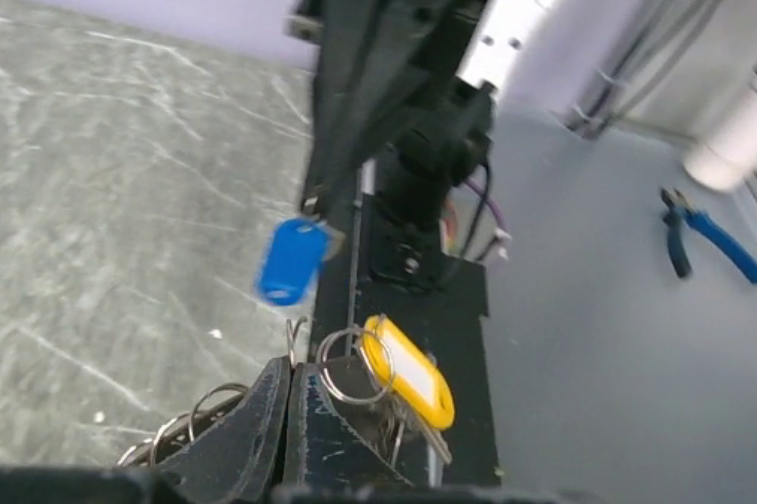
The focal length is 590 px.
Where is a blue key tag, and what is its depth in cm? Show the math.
Location: (299, 242)
Edges: (275, 305), (309, 221)
Apparent span = sqrt((309 - 275)^2 + (305 - 221)^2) = 91 px
Physical span: about 3.8 cm
Depth = focal length * physical span / apparent span = 590 * 3.8 / 91 = 24.6 cm
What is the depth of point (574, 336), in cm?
53.4
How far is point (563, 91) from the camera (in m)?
0.777
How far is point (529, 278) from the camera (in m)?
0.570
